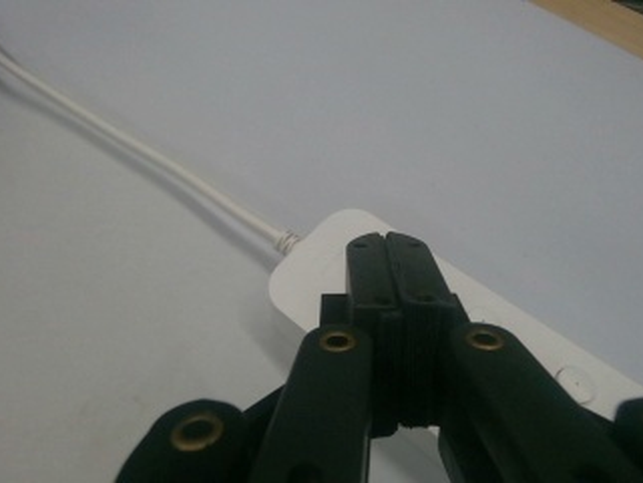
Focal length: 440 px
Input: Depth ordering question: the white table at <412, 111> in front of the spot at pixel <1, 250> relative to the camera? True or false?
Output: false
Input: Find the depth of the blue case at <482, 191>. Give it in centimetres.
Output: not in frame
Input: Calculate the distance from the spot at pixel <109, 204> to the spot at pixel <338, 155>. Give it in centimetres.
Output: 14.0 cm
